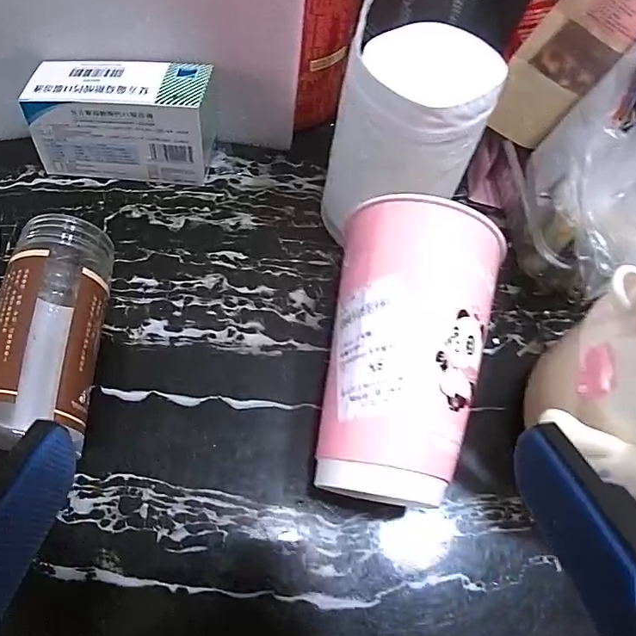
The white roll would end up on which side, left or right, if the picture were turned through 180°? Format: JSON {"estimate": "left"}
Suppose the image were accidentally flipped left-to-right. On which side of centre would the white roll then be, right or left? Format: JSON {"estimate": "left"}
